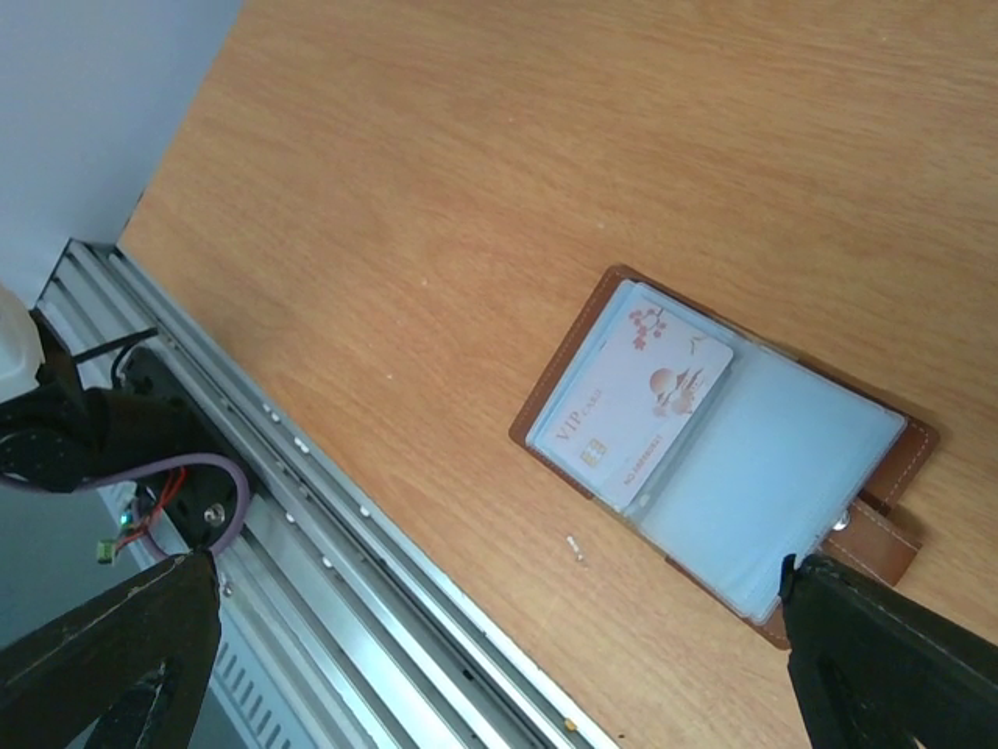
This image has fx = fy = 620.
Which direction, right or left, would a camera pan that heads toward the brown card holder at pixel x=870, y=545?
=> Right
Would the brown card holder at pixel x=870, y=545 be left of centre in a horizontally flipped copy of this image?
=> Yes
